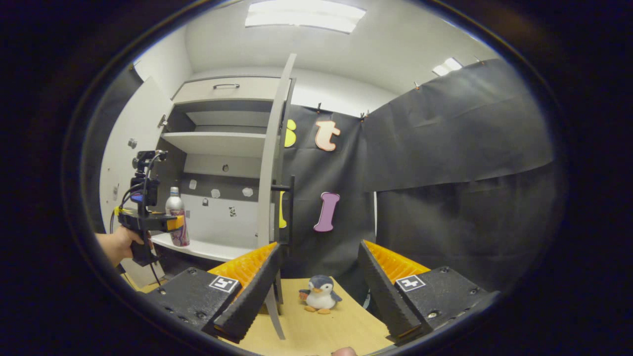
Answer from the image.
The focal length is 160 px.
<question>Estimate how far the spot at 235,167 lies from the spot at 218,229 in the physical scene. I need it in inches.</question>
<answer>Somewhere around 13.9 in.</answer>
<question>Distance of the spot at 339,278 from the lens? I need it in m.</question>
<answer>Approximately 1.083 m.</answer>
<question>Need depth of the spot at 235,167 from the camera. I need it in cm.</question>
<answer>It's roughly 67.3 cm from the lens.</answer>
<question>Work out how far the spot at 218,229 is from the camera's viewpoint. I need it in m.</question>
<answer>Around 0.622 m.</answer>
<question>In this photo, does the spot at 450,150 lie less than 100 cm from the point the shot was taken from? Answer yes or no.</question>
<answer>yes</answer>
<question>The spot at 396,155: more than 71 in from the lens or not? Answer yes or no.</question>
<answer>no</answer>
